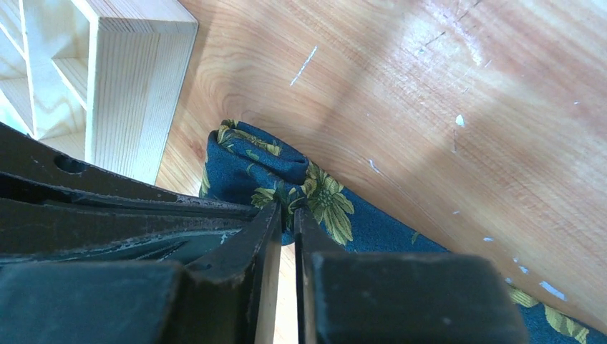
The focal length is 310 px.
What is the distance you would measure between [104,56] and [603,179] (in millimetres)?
202

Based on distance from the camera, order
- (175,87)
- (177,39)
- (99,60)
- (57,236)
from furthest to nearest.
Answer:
(175,87) > (177,39) > (99,60) > (57,236)

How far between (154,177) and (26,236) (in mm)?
178

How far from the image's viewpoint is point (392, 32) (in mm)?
115

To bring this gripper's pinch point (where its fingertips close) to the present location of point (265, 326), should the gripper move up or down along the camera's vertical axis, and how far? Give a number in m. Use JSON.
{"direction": "down", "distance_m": 0.023}

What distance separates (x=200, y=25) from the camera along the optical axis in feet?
0.566

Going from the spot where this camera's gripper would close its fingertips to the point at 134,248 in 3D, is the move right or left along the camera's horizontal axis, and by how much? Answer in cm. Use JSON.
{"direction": "left", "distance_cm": 5.2}

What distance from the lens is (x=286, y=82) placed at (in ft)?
0.493

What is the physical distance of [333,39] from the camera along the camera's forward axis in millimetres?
129

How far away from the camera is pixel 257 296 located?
0.065 meters

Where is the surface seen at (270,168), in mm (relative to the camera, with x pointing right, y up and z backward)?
(-14, 1, -142)

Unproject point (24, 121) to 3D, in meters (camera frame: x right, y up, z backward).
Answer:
(-0.225, 0.040, -0.248)

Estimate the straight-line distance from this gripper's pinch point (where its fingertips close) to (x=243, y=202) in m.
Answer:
0.022

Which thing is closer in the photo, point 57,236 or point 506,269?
point 57,236

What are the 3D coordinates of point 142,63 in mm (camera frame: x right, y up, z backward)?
(-85, 57, -164)

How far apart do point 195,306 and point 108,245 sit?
0.077m

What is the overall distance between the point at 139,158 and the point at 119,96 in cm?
6.3

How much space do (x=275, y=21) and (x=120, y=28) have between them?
72 mm

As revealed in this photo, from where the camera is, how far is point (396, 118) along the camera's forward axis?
124 mm

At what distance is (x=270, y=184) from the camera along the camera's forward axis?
0.140m

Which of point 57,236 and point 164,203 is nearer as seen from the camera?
point 57,236

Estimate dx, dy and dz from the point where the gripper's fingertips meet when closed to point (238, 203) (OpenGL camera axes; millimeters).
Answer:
(-24, 1, -3)

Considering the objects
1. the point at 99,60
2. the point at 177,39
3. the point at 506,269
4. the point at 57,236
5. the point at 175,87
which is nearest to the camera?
the point at 57,236

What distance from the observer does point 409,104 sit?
12.0cm

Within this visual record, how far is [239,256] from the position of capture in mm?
81

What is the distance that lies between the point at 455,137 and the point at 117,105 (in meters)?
0.174

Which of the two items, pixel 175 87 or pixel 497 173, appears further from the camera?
pixel 175 87
